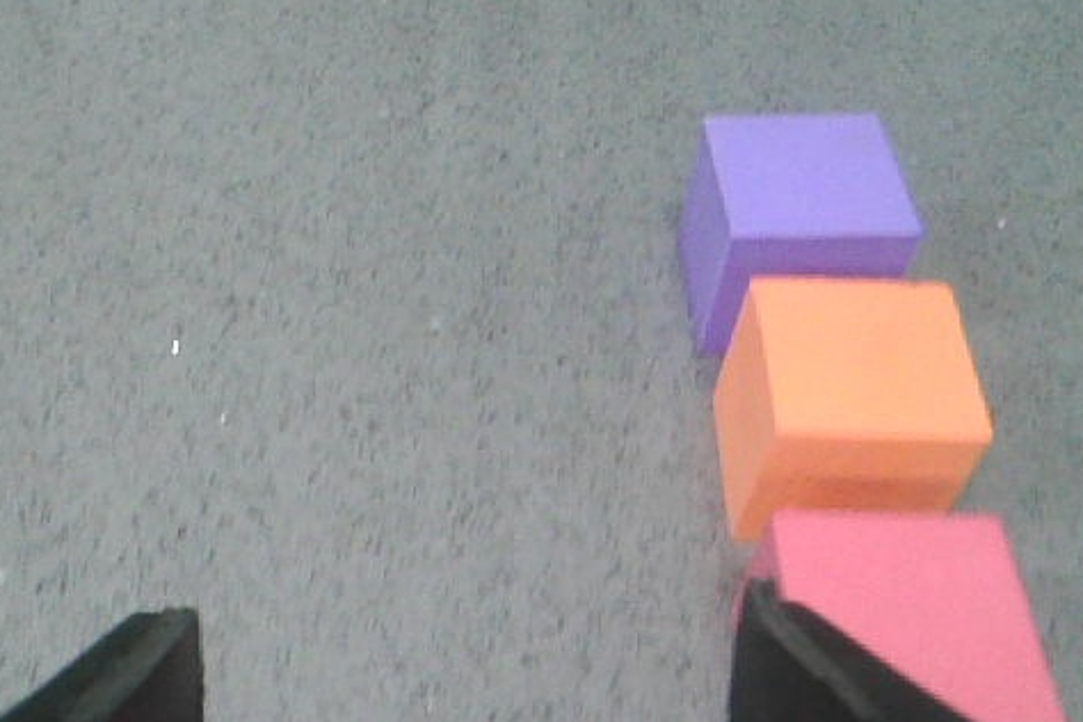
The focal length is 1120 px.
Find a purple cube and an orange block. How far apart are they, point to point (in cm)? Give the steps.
Purple cube: pixel (796, 193), depth ≈ 36.5 cm
Orange block: pixel (848, 398), depth ≈ 31.0 cm
Difference across the image ≈ 6.8 cm
Depth difference = 36.5 - 31.0 = 5.5 cm
Total distance = sqrt(difference across the image^2 + depth difference^2) = sqrt(6.8^2 + 5.5^2) = 8.7 cm
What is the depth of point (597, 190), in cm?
45.1
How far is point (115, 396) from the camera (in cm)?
38.9
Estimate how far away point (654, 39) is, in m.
0.511
